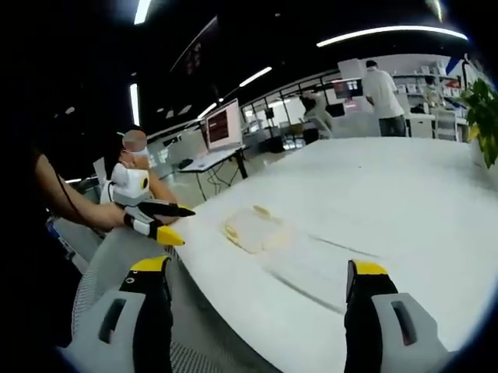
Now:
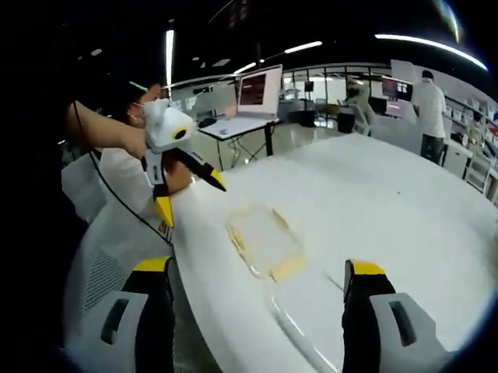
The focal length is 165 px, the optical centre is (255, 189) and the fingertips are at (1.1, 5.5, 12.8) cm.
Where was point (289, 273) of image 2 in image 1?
[277, 243]
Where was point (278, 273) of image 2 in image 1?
[268, 246]
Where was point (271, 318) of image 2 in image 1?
[269, 275]
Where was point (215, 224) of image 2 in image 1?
[210, 231]
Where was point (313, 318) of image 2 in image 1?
[307, 267]
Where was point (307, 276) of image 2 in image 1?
[293, 241]
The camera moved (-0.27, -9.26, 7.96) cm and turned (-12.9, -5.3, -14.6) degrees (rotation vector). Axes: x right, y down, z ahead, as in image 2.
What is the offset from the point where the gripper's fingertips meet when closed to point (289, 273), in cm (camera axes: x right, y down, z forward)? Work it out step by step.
Same point in image 1: (277, 243)
Lens distortion: too large to triangulate
Depth by eye ≈ 24.4 cm
Right of the camera ≈ 5.6 cm
Down from the camera ≈ 13.9 cm
From the fingertips = (right, down, depth) - fingertips = (5.6, 13.9, 24.4) - (1.1, 5.5, 12.8) = (4.5, 8.4, 11.6) cm
Between the fingers? no
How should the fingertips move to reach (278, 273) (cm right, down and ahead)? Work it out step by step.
Same point in image 1: (268, 246)
Lens distortion: too large to triangulate
Depth by eye ≈ 24.6 cm
Right of the camera ≈ 3.8 cm
Down from the camera ≈ 13.9 cm
From the fingertips = (right, down, depth) - fingertips = (3.8, 13.9, 24.6) - (1.1, 5.5, 12.8) = (2.7, 8.4, 11.8) cm
Between the fingers? no
